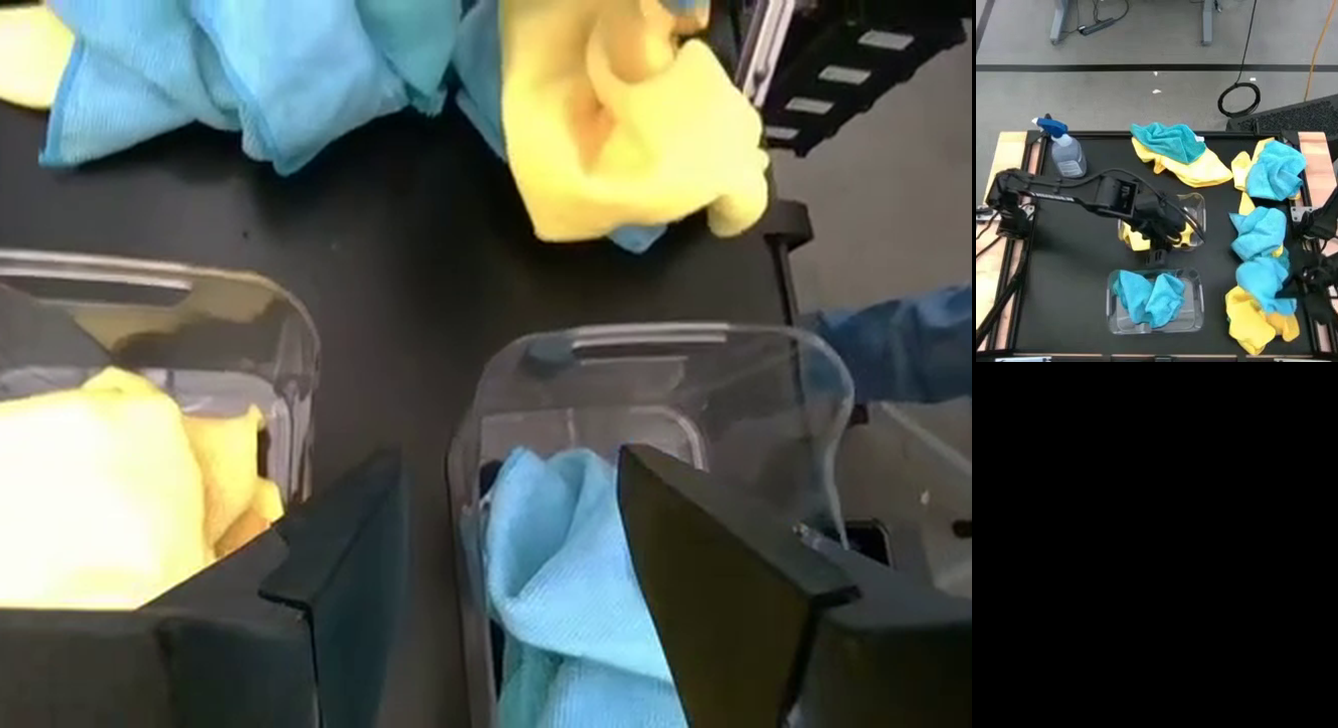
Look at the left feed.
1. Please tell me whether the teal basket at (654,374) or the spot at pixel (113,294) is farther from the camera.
the teal basket at (654,374)
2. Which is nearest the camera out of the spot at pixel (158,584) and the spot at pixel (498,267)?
the spot at pixel (158,584)
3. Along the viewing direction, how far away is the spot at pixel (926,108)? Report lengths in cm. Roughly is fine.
about 176 centimeters
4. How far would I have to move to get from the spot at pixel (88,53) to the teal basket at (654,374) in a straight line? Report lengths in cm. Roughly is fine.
about 32 centimeters
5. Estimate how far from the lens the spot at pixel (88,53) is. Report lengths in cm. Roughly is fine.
about 31 centimeters
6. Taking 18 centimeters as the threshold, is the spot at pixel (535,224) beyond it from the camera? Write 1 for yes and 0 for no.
1
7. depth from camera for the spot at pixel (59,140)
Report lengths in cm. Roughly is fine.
about 32 centimeters
